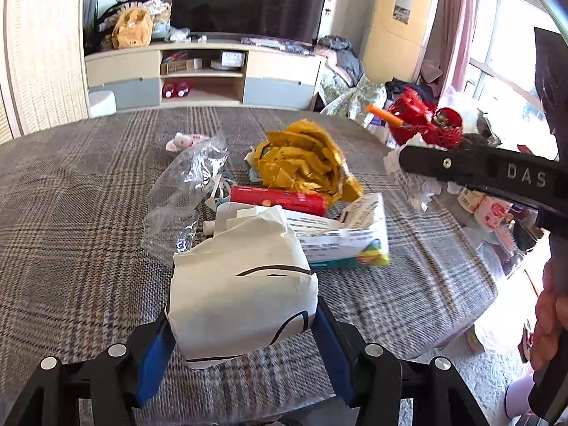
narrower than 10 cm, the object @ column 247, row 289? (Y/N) Y.
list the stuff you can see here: there's a black gripper, a crumpled white item, a gold crinkled wrapper, a red tube-like thing, a small box, clear plastic, a checked tablecloth, a cabinet and a dark screen.
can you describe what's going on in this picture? a black gripper is holding a crumpled white item with dark lines on it above a table with a checked cloth. other bits of packaging are lying on the table, and a second dark arm reaches in from the right with a hand near it. behind that there's a cluttered room with a low cabinet, a dark screen and a bright window.
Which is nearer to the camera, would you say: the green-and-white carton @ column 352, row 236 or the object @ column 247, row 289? The object @ column 247, row 289.
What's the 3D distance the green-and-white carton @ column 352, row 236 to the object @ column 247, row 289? 13.0 cm.
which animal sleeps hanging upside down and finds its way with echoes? a bat
